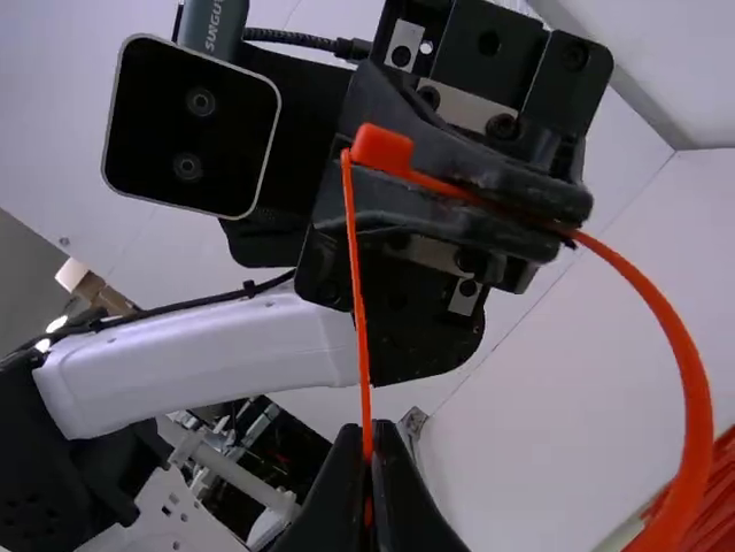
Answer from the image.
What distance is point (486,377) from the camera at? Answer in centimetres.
75.4cm or so.

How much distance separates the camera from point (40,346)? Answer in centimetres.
That's 25.9cm.

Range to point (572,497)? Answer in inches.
18.4in, roughly.

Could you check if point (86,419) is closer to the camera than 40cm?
yes

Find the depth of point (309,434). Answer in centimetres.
Approximately 181.5cm.

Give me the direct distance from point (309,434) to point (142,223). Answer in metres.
Around 1.295m, point to point.

